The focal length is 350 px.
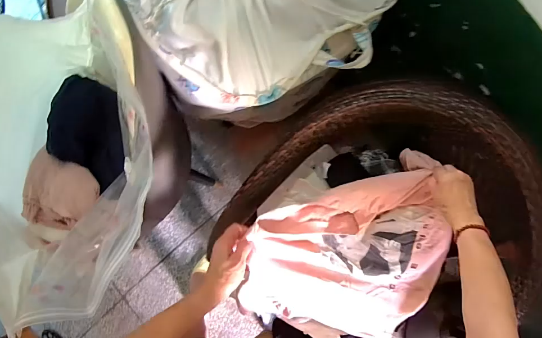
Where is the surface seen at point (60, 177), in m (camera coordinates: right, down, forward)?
(-0.452, 0.003, 0.637)

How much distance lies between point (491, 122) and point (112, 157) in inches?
28.94

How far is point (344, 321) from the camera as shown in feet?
2.187

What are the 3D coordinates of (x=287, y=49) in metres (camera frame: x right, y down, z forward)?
(0.022, -0.201, 0.559)

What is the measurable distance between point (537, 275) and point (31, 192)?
3.598ft

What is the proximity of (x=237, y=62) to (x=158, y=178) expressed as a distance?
0.300 meters

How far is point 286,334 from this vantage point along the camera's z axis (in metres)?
0.750

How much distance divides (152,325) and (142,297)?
3.308 feet

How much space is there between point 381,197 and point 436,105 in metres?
0.206

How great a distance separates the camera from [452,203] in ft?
1.556

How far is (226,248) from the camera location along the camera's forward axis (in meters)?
0.481

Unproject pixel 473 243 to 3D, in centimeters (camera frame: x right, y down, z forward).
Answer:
(27.6, 9.9, 41.0)

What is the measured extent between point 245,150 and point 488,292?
103.4 centimetres

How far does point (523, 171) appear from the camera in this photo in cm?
52.5

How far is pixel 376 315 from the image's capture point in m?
0.663

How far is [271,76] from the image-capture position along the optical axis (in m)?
0.573

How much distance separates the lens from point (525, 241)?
0.530 meters

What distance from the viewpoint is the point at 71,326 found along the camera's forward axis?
127.8 centimetres
